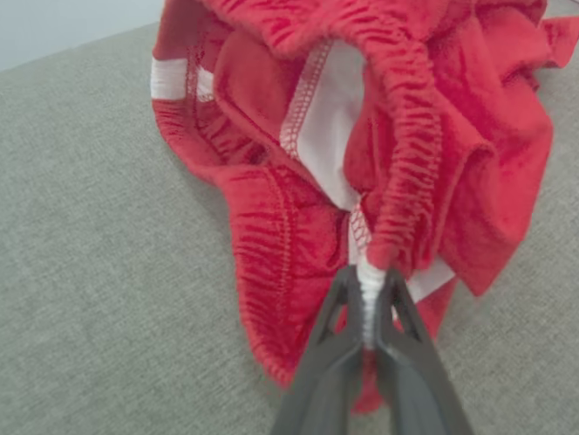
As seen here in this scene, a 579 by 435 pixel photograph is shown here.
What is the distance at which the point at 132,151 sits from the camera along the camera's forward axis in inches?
8.13

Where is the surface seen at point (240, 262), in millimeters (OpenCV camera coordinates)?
(-14, 13, 123)

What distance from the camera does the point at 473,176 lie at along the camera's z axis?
0.102 metres

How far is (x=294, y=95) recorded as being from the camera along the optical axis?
13.5 centimetres

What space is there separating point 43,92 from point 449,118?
0.241 m

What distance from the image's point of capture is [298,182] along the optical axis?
0.141 m

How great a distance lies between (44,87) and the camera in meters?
0.264

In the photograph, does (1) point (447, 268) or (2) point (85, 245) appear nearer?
(1) point (447, 268)

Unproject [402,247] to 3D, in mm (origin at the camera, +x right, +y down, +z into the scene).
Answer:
(27, 7, 96)

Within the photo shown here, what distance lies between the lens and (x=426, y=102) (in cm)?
9.4

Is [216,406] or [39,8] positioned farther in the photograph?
[39,8]

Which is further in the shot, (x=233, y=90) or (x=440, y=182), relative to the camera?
(x=233, y=90)

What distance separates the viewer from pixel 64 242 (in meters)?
0.168

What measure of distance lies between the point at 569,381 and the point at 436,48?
4.37 inches

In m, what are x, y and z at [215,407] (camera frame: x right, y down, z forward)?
(-0.021, 0.055, 0.121)

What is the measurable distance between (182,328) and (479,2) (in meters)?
0.133

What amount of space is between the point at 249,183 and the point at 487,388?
0.100m

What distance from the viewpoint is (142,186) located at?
0.616 feet

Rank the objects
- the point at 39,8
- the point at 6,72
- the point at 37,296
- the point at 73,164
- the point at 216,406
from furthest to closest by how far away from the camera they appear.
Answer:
the point at 39,8
the point at 6,72
the point at 73,164
the point at 37,296
the point at 216,406

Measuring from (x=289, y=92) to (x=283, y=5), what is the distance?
0.024 metres

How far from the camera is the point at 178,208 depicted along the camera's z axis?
6.98 inches

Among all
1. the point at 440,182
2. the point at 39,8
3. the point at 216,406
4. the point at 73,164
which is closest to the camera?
the point at 440,182

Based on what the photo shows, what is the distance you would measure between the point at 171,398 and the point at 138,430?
0.46 inches
